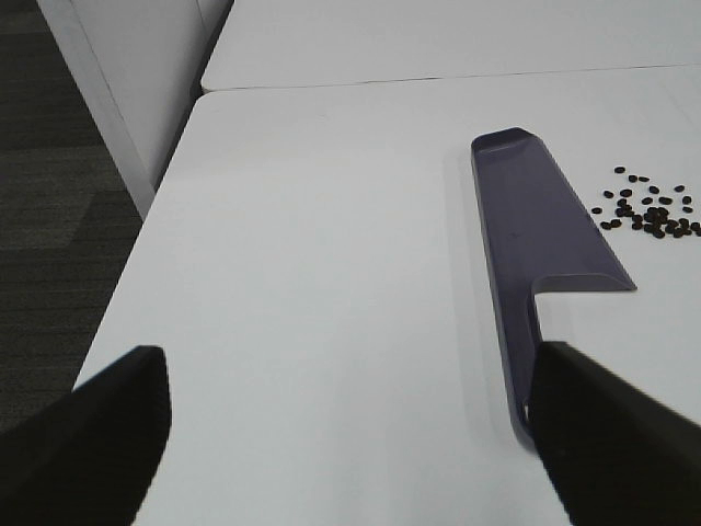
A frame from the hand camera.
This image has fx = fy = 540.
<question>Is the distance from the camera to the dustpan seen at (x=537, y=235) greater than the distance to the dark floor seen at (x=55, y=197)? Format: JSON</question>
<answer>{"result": false}</answer>
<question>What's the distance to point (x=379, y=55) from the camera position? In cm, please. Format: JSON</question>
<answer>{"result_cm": 74.0}</answer>
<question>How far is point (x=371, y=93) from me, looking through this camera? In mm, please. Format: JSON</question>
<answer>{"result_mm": 676}</answer>
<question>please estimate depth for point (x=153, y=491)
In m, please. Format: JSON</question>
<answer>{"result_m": 0.361}</answer>
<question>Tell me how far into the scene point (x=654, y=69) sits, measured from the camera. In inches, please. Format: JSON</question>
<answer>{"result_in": 26.2}</answer>
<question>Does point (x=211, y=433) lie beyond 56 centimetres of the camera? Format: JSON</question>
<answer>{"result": false}</answer>
